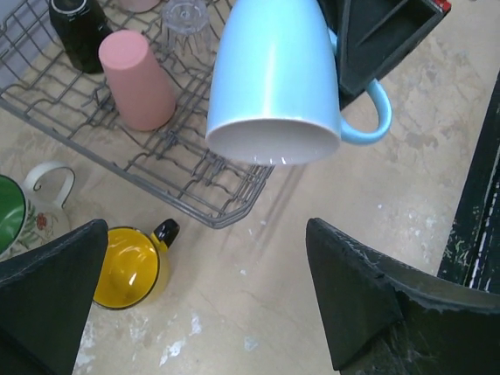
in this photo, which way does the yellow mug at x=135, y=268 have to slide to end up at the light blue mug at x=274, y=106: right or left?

right

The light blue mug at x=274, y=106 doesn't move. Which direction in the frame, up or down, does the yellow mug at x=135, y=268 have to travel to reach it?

up

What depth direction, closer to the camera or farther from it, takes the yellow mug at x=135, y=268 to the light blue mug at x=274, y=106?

closer

